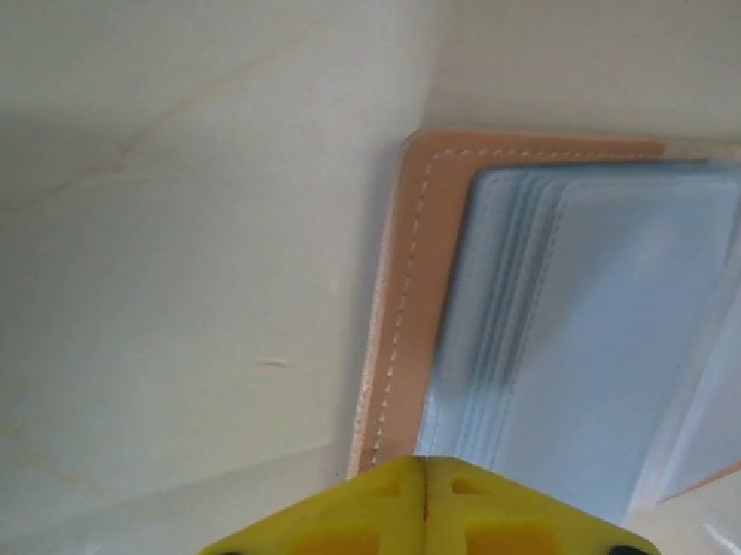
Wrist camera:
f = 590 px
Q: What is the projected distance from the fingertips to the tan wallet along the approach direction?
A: 0.4 in
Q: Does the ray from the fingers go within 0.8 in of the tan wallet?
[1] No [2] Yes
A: 1
